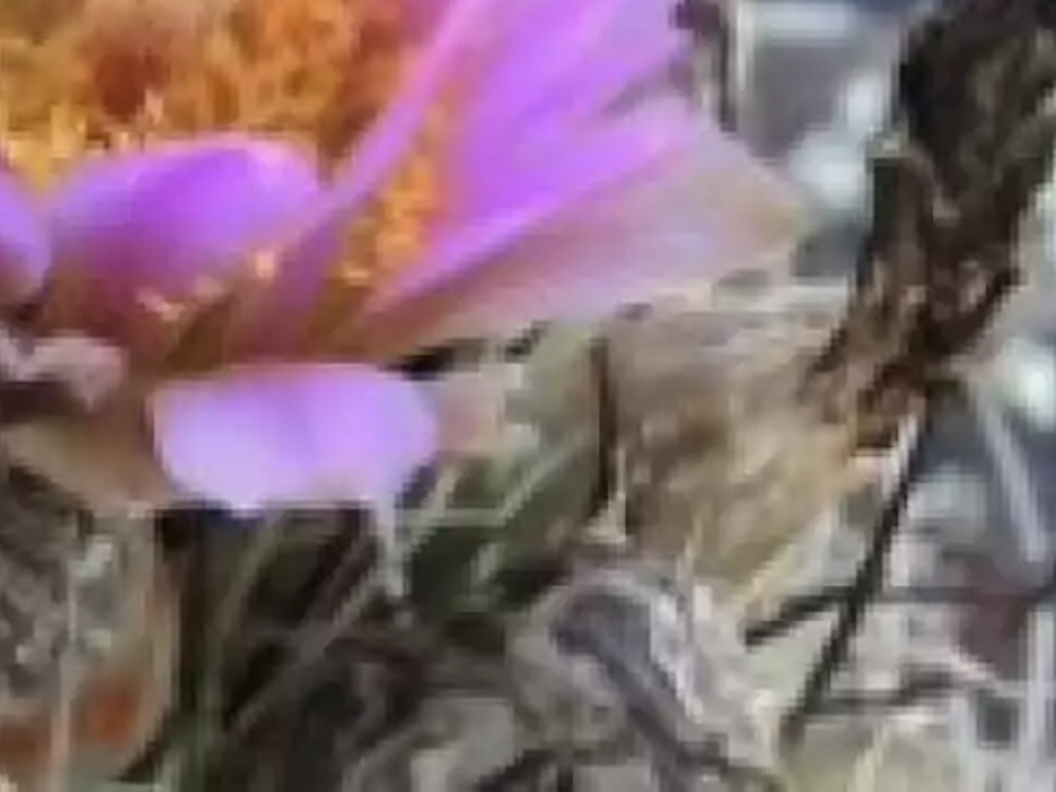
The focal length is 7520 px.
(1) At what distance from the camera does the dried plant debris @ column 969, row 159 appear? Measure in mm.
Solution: 268 mm
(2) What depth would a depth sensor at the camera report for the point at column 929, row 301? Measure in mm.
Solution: 273 mm
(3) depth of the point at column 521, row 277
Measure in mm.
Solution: 252 mm
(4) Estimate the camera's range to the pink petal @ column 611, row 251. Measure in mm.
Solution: 253 mm
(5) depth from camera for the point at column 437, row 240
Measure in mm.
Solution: 250 mm
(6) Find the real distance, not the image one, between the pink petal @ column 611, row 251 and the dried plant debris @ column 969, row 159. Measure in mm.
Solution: 21 mm
